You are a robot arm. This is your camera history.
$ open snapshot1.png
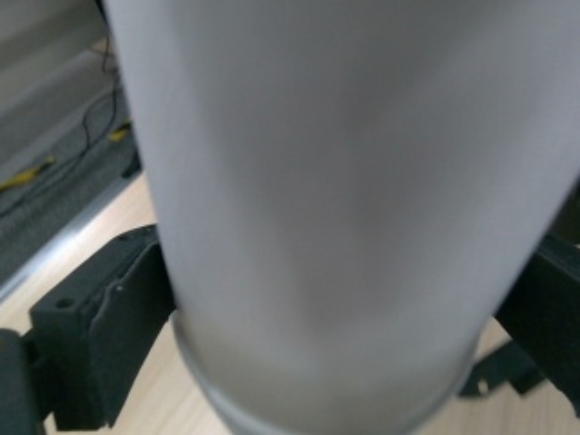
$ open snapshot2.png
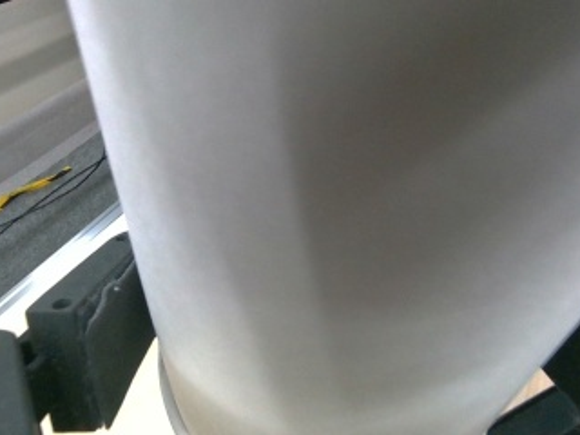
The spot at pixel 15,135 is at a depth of 162 cm.
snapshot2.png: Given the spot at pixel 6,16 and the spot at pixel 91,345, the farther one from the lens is the spot at pixel 6,16.
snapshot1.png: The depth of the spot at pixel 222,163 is 5 cm.
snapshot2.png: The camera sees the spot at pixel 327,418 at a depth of 6 cm.
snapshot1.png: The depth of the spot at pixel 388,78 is 4 cm.
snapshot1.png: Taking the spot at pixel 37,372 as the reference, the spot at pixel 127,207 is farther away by 44 cm.
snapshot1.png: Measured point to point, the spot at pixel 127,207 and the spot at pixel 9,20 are 119 cm apart.
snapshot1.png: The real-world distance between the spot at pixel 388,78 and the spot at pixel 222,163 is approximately 2 cm.
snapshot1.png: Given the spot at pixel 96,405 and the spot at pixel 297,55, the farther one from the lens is the spot at pixel 96,405.
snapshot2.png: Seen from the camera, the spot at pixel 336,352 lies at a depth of 6 cm.
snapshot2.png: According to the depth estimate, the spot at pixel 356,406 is 6 cm from the camera.
